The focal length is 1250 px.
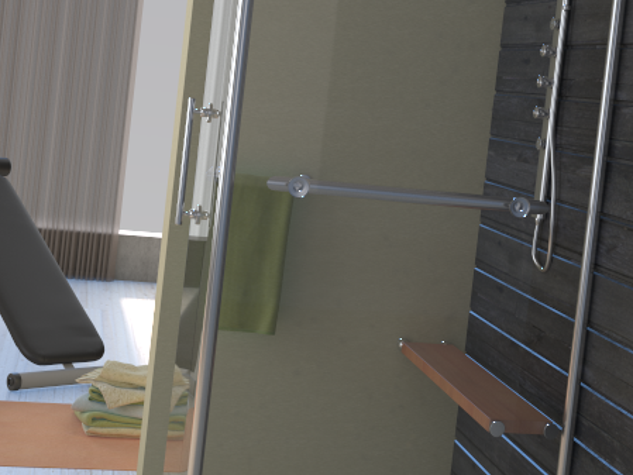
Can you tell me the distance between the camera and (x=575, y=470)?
2.81 metres

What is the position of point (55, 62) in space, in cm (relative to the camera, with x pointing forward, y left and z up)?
(690, 143, 96)

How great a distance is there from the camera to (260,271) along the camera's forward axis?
104 inches

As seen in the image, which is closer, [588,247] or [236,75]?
[236,75]

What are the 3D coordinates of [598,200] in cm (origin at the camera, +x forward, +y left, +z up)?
(274, -62, 8)

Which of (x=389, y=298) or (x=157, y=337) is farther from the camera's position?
(x=157, y=337)

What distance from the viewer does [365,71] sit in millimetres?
2610

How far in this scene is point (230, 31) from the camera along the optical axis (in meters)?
2.66

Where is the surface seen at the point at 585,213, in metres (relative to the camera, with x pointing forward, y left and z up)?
(2.74, -0.60, 0.05)

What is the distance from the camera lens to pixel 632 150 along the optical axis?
2628mm

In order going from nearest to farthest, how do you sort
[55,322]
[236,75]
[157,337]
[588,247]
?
[236,75] → [588,247] → [157,337] → [55,322]

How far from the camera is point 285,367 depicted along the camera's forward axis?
267 cm

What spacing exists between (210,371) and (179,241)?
0.86 meters

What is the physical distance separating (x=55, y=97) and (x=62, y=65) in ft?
0.60

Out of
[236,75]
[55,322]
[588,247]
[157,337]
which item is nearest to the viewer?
[236,75]

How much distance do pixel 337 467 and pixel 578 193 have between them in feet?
2.59

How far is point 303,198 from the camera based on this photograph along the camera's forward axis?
2.62 m

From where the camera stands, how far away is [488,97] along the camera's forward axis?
2.67 meters

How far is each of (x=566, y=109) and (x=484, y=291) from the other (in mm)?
436

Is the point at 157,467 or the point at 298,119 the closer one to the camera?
the point at 298,119

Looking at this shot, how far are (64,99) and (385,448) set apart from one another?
4.64 m

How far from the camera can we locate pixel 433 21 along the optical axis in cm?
262

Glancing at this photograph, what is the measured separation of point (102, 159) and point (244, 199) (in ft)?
14.9
